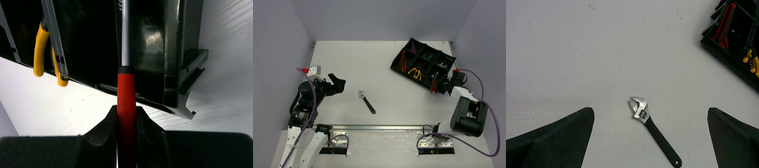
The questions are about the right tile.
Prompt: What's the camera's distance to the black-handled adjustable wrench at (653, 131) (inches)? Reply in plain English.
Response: Approximately 16.6 in.

